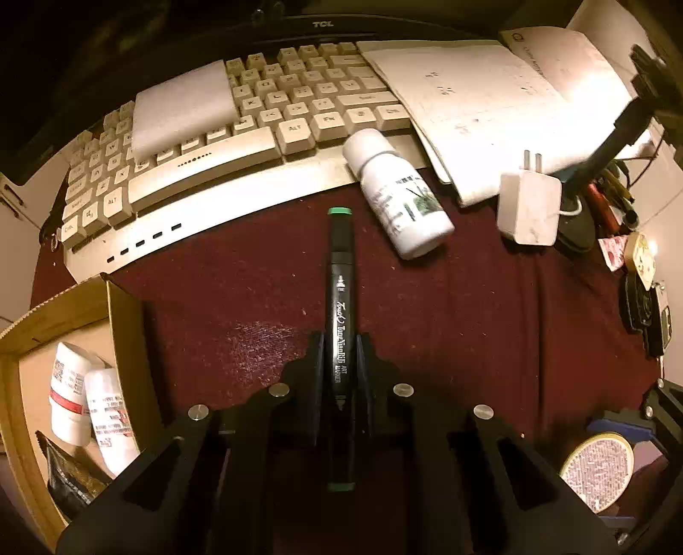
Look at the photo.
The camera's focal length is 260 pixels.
Prompt: Please compute the straight-line distance between the worktop at 490,319 and the keyboard at 192,171.
a) 0.21 metres
b) 0.37 metres
Response: a)

Prompt: Give me the range from the camera to the point at 290,278.
a) 0.24 metres
b) 0.14 metres
Response: b)

Prompt: How far does the worktop at 490,319 lie from the point of view of this shot?
a) 0.24 metres
b) 0.14 metres
Response: b)

Prompt: How far is the keyboard at 192,171 from where the picture was taken?
a) 0.30 metres
b) 0.14 metres
c) 0.06 metres
Response: b)

